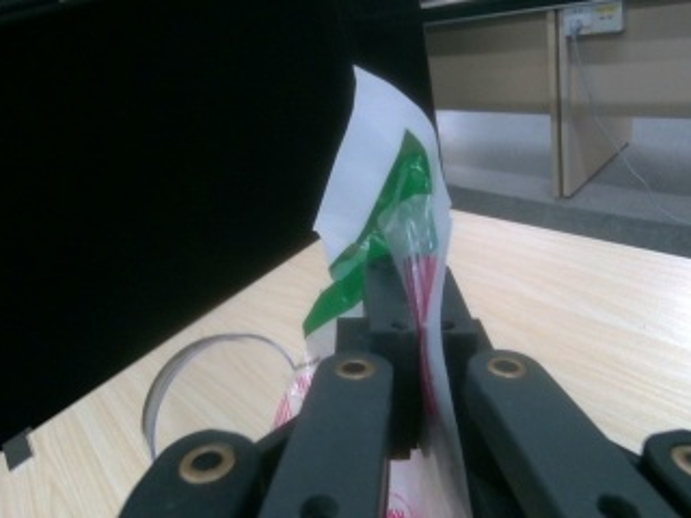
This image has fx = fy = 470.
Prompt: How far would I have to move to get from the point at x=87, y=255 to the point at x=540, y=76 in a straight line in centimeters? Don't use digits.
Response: one hundred forty-four centimetres

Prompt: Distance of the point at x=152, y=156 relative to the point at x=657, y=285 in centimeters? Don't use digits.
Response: eighty-nine centimetres

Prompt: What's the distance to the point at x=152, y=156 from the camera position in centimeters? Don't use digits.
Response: ninety-five centimetres

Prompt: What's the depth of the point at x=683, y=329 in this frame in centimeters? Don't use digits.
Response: thirty-seven centimetres

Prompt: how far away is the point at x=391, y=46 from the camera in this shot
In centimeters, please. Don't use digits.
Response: one hundred twenty-five centimetres

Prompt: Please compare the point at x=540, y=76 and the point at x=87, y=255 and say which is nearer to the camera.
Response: the point at x=87, y=255

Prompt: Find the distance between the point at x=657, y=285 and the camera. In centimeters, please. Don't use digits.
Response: forty-two centimetres

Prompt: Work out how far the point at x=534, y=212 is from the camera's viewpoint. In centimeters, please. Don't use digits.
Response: one hundred sixty-nine centimetres

